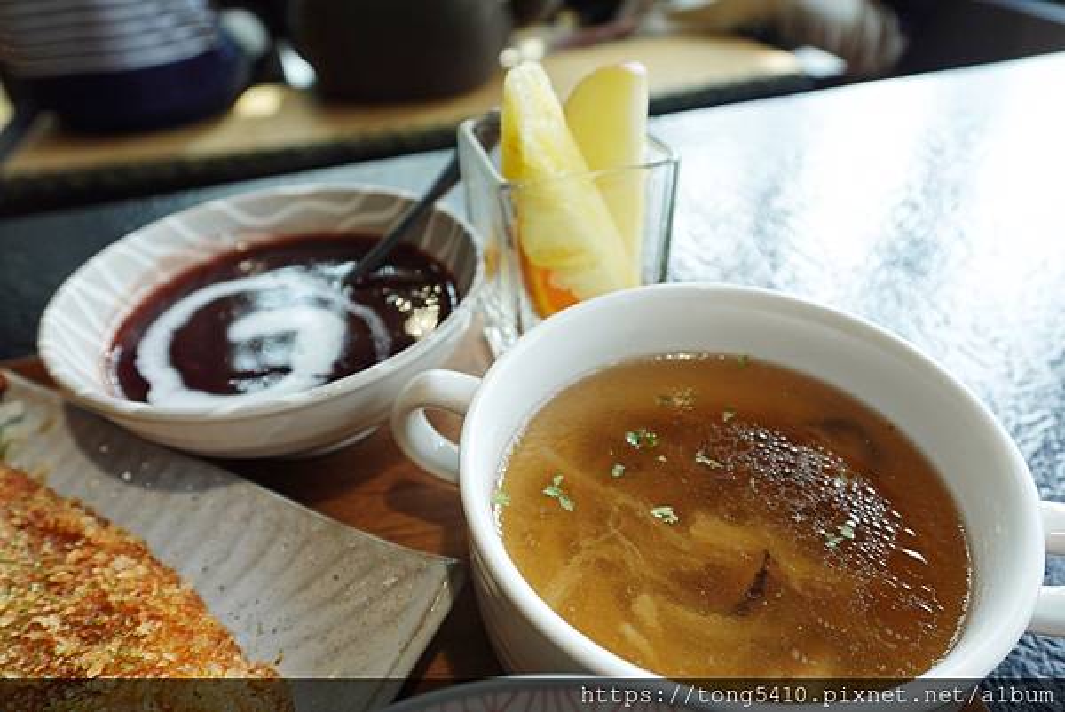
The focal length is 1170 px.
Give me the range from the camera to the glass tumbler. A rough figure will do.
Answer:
Around 0.33 m
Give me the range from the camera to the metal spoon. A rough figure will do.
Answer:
Around 0.37 m
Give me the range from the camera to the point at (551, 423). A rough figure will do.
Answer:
Around 0.29 m
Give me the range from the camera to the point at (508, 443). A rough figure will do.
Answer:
Around 0.28 m
